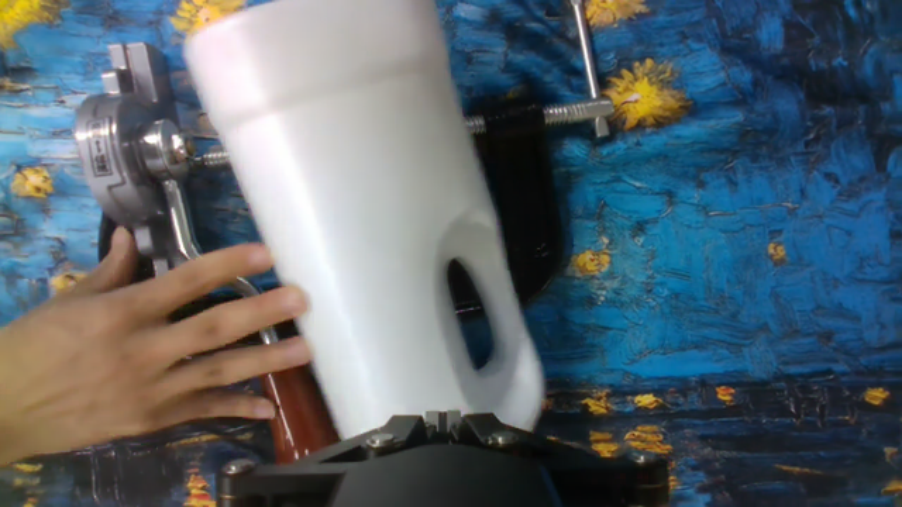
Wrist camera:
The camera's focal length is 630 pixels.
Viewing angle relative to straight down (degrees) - 2°
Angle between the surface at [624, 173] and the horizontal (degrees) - 0°
